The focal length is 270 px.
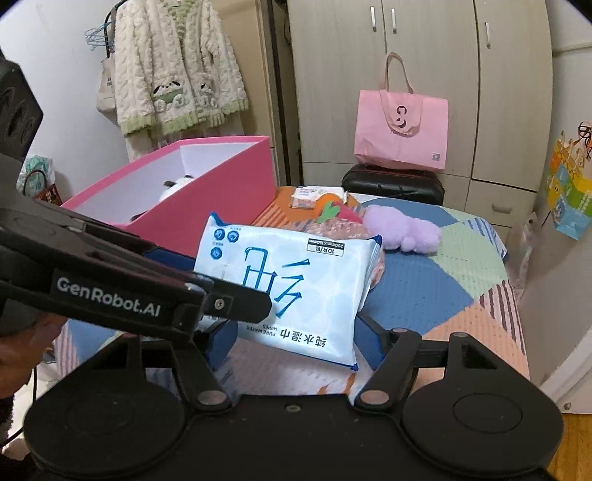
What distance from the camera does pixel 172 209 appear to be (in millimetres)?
251

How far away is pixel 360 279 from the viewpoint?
0.467 ft

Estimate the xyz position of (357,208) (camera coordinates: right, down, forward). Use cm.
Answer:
(10.4, -7.5, 42.3)

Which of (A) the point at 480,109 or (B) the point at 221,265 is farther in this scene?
(A) the point at 480,109

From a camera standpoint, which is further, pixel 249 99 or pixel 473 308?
pixel 249 99

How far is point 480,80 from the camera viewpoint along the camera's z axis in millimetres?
669

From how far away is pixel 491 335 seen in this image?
0.674ft

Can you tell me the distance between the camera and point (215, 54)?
0.88 metres

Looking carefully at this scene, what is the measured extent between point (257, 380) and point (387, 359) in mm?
156

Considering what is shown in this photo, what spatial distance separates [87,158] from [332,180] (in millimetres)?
1269

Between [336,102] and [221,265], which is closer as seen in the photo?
[221,265]

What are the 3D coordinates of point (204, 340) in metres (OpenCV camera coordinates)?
(-0.034, 0.032, 0.099)

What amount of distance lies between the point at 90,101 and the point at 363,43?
133.9 cm

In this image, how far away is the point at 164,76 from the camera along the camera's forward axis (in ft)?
2.45

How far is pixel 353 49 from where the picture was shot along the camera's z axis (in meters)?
0.78

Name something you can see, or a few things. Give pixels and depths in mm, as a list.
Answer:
- pack (296,281): 147 mm

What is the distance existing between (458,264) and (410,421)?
0.31 m

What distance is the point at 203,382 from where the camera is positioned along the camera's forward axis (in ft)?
0.21
